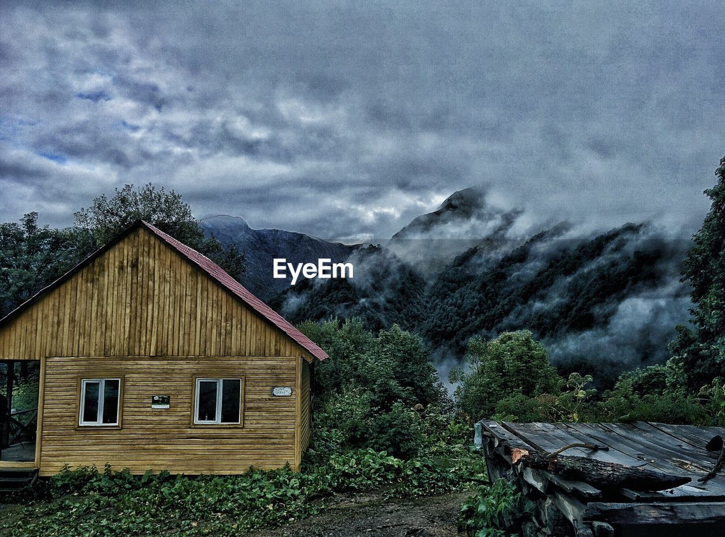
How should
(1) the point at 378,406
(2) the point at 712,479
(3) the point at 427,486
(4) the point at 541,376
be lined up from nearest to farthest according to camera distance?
(2) the point at 712,479
(3) the point at 427,486
(1) the point at 378,406
(4) the point at 541,376

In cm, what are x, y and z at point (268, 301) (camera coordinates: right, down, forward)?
(-1345, 477, 7162)

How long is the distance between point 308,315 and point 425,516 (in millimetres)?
61543

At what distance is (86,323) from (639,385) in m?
23.0

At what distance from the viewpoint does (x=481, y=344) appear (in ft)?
82.6

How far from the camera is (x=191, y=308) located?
13.5 metres

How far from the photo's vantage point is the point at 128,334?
44.2 ft

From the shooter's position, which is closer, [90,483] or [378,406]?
[90,483]

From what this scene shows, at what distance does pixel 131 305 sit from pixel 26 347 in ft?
9.59

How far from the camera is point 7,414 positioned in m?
14.2

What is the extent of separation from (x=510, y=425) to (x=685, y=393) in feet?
53.0

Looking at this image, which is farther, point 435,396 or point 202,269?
point 435,396

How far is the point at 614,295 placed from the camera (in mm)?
67750

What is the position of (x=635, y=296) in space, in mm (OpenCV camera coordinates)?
(34463, 3571, 63344)

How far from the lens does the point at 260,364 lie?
1332cm

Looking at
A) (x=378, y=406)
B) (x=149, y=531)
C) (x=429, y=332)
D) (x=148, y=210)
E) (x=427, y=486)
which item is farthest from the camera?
(x=429, y=332)

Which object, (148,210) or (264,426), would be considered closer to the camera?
(264,426)

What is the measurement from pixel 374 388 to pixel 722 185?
18.1 meters

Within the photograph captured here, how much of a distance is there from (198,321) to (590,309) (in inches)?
2538

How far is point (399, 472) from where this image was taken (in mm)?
13047

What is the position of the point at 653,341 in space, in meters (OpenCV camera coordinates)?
(31.32, 7.81, 54.09)

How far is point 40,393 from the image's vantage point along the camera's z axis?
1320 centimetres

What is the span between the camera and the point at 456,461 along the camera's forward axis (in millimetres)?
14312
